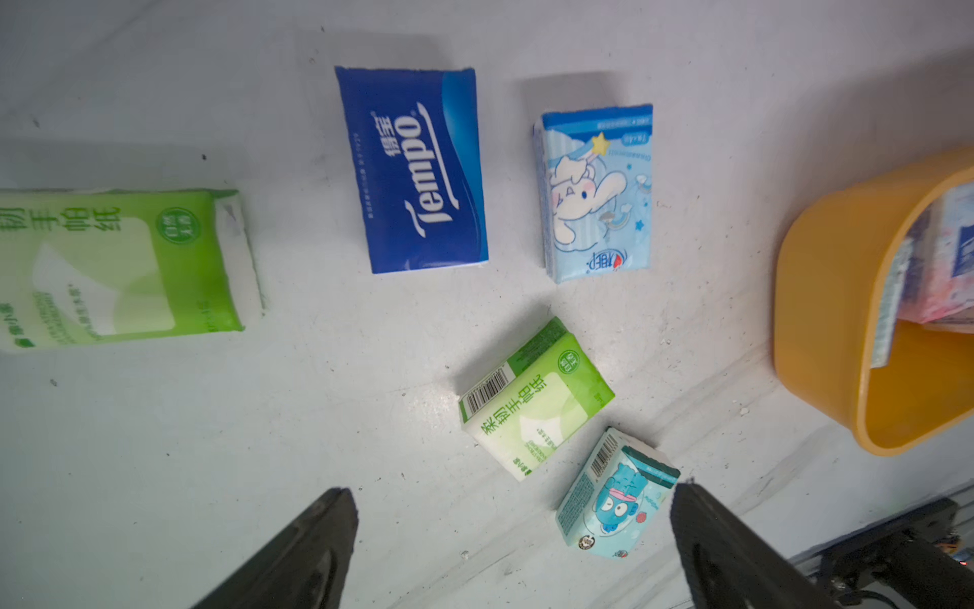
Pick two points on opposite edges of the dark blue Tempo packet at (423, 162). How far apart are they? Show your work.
Actual size ≈ 4.9 cm
Opposite edges: (355, 170), (479, 157)
Apparent size = √((479 − 355)² + (170 − 157)²) = 125 px
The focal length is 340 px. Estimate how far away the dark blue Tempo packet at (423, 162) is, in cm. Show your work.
Depth = focal length × actual size / apparent size = 340 × 4.9 / 125 = 13.3 cm
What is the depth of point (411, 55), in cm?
14.9
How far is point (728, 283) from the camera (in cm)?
23.0
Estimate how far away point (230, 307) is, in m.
0.135
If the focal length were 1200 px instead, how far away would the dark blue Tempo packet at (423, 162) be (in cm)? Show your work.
Depth = focal length × actual size / apparent size = 1200 × 4.9 / 125 = 47.0 cm
